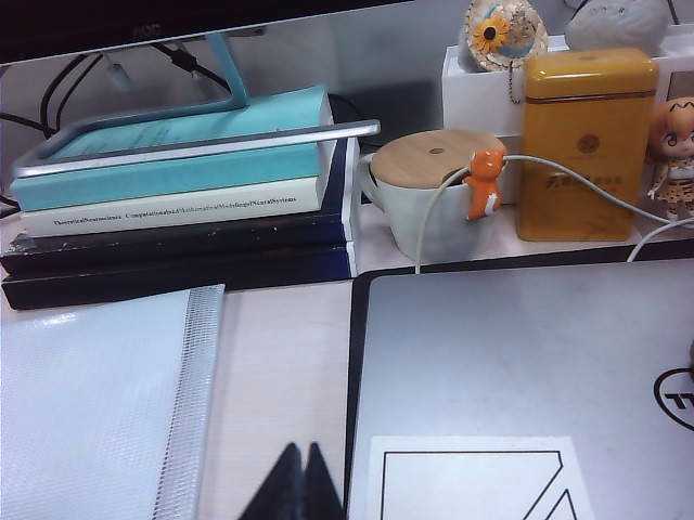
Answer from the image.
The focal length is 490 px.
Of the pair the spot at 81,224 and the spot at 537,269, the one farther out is the spot at 81,224.
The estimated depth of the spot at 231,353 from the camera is 13.1in.
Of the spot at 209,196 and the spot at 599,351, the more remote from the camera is the spot at 209,196.
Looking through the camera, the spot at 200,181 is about 15.6in away.
